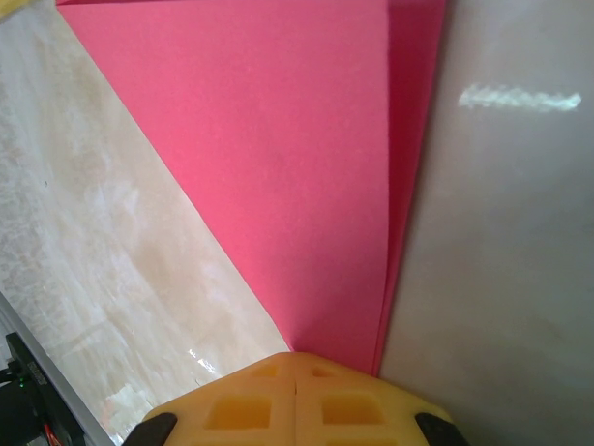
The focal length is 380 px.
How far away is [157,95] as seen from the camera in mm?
100

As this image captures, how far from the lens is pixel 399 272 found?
0.067 m

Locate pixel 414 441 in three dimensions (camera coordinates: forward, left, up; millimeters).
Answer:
(55, -17, -32)

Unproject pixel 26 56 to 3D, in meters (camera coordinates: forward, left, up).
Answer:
(0.166, 0.119, 0.073)

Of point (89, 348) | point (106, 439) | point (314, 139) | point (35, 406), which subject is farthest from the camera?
point (35, 406)

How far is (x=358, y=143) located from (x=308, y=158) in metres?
0.012

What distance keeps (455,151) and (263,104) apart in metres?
0.039

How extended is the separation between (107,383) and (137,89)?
7.34 inches

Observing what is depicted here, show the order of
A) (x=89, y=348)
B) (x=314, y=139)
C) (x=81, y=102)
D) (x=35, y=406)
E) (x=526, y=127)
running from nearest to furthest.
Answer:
(x=526, y=127) → (x=314, y=139) → (x=81, y=102) → (x=89, y=348) → (x=35, y=406)

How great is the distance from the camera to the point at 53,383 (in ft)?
1.137

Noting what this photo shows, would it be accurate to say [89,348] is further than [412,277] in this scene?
Yes

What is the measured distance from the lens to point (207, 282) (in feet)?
0.369

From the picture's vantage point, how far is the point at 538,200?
50 mm

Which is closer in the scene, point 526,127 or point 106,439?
point 526,127

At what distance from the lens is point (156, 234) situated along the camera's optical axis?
4.98 inches

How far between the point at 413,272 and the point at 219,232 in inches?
2.09

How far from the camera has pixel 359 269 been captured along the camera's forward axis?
2.84 inches

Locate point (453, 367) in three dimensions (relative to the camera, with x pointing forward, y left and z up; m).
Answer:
(0.065, -0.027, -0.025)

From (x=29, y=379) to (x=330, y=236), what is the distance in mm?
417

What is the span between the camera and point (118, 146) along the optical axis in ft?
0.422

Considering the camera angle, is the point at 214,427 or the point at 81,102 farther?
the point at 81,102

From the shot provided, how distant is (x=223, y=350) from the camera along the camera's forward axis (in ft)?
0.382

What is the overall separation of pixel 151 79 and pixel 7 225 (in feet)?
0.902
